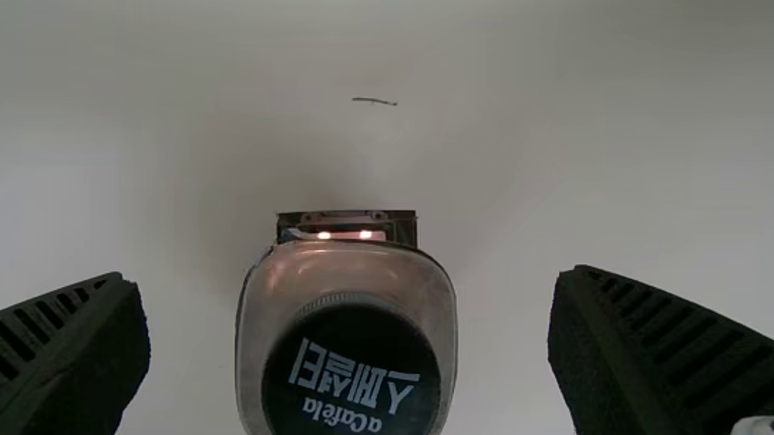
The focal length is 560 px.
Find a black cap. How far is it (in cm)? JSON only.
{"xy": [350, 374], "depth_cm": 11.2}
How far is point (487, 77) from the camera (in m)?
0.287
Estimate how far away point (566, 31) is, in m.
0.291
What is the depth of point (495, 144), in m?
0.287
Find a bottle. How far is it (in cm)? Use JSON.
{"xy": [347, 310], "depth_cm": 11.1}
